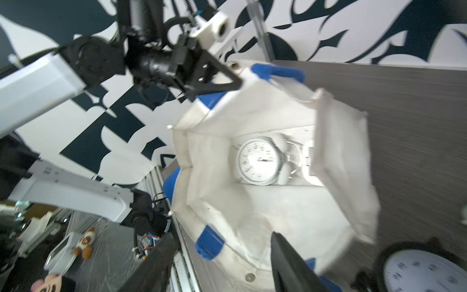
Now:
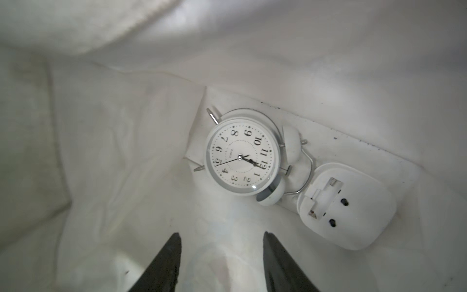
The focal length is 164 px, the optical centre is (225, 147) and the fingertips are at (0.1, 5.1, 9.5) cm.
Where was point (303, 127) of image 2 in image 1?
[287, 131]
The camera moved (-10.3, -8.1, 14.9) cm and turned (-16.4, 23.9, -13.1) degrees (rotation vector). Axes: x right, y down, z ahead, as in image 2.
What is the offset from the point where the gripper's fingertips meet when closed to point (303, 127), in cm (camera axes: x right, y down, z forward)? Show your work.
In image 1: (287, 131)
Lens distortion: small
With the camera's turn undone = (287, 131) rotated by (16.4, -23.9, 13.1) degrees = (225, 91)
Shift in x = 225 - 303 = -78 px
Pixels from centre = 225 - 225 = 0 px
Depth = (focal length × move right - pixels from centre × move ahead) / shift = (164 × (-10.3) - 0 × 14.9) / (-78) = (-1689.2 - 0) / (-78) = -1689.2 / (-78) = 21.7 cm
Right of the camera = (x - centre x) × depth / focal length = (303 - 225) × 21.7 / 164 = 10.3 cm
Down from the camera = (y - centre y) × depth / focal length = (127 - 147) × 21.7 / 164 = -2.6 cm
Offset = (right, down, depth) - fingertips = (10.3, -2.6, 21.7) - (0.1, 5.1, 9.5) = (10.2, -7.7, 12.2) cm
Would closing now pinch that exact spot? no
